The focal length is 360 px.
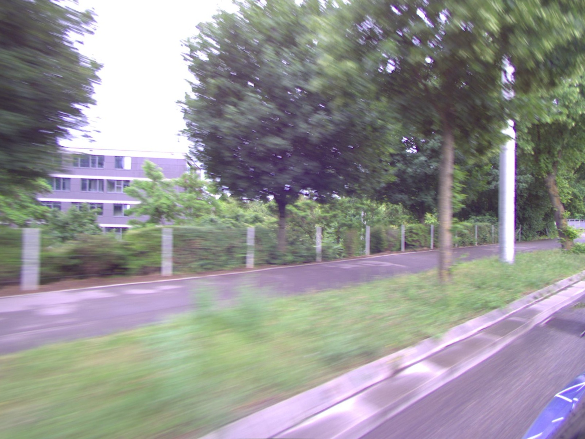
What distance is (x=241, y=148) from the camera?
10720 mm

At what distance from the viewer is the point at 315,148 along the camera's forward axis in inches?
448

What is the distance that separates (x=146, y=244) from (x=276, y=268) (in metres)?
3.26

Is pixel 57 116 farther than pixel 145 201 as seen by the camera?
No

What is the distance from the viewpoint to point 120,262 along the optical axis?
7810mm

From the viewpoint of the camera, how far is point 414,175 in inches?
761

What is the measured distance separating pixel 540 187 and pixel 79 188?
5796 centimetres

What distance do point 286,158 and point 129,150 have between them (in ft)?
173

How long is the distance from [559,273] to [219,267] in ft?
25.9

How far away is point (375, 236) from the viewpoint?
15337 mm

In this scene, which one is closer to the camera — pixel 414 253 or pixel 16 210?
pixel 414 253

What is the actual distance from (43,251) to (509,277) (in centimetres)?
912

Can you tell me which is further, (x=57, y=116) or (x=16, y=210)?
(x=16, y=210)

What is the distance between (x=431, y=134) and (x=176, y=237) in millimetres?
6774

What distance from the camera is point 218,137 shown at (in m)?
11.7

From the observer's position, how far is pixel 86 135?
7.46 meters

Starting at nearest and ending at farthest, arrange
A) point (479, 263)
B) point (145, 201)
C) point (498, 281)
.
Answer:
1. point (498, 281)
2. point (479, 263)
3. point (145, 201)

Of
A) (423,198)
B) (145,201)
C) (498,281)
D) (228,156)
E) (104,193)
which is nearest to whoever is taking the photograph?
(498,281)

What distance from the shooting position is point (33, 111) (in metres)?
6.60

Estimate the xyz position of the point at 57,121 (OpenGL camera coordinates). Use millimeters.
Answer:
(-4858, 1940, -7251)

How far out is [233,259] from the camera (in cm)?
946

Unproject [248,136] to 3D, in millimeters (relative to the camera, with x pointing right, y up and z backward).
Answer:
(-1294, 2324, -10515)

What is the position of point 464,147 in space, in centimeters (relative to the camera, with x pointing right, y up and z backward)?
(446, 179, -963)
